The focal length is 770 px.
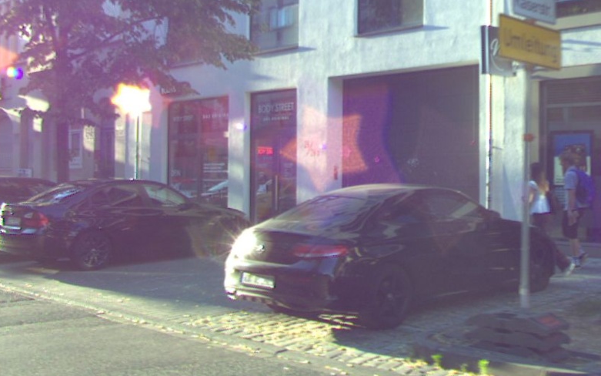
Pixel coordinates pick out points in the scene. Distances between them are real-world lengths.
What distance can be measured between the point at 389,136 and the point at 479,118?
9.08ft

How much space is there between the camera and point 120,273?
1279 cm

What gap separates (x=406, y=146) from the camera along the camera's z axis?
16028 mm

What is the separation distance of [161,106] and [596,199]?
1415cm

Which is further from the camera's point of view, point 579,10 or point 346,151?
point 346,151

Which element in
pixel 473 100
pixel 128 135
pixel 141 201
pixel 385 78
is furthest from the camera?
pixel 128 135

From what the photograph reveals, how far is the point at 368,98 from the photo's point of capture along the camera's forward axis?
55.1 ft

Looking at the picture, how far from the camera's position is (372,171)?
16.6 metres

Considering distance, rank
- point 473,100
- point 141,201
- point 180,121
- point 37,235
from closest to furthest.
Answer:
point 37,235
point 141,201
point 473,100
point 180,121

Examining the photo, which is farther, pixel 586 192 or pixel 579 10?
pixel 579 10

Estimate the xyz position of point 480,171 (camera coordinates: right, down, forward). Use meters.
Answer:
(3.35, -0.30, 13.91)

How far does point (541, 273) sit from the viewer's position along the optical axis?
947 centimetres

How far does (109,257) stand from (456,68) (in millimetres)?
7244

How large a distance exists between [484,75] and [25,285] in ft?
27.3

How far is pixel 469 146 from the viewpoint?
48.3 ft

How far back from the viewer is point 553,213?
10.6 metres

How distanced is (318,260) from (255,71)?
1222 centimetres

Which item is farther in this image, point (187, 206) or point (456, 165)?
point (456, 165)

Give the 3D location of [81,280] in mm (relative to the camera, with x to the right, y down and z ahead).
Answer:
(-3194, 1323, 12066)

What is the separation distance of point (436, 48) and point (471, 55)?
2.83 ft

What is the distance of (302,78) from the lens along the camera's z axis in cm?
1769

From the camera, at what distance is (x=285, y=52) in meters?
18.1

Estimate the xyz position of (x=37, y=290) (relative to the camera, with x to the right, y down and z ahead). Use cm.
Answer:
(-360, 137, 1138)
